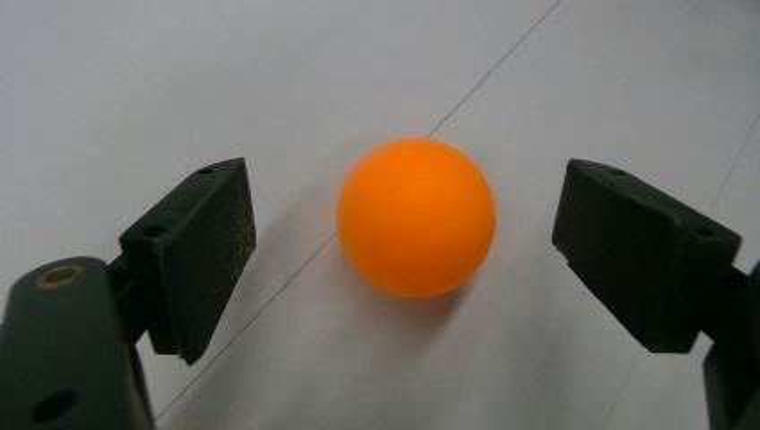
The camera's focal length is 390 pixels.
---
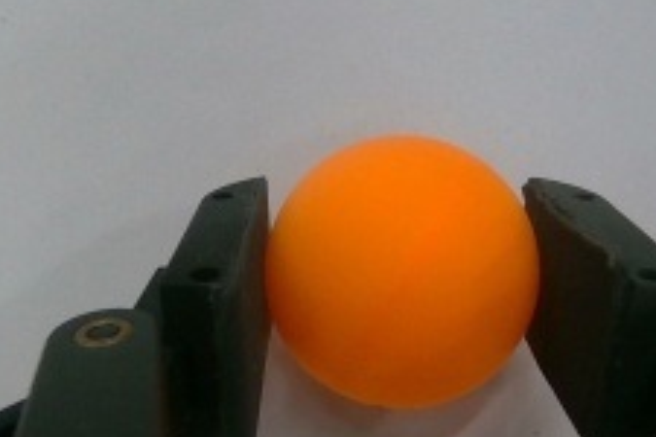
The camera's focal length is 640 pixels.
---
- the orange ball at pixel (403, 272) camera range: 8.3 cm
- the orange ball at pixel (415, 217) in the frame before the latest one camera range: 8.4 cm
